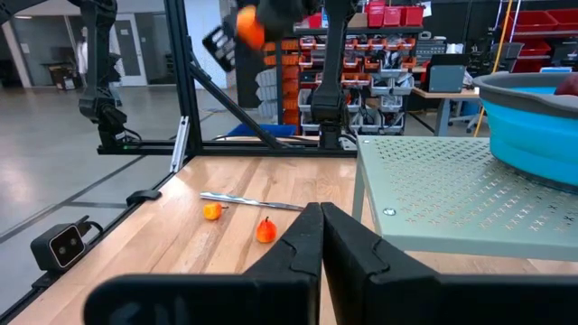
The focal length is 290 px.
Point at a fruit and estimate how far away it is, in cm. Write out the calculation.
Location: (267, 228)
Edge pixels: (266, 218), (266, 242)
Span in the image = 242 - 218 = 24 px
Real span ≈ 3.5 cm
Depth = focal length × real span / span in the image = 290 × 3.5 / 24 = 42.3 cm
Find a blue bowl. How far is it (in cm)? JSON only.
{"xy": [533, 116], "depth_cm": 22.3}
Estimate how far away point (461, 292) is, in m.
0.035
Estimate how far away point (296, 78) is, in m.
2.579
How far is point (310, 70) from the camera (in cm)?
231.0
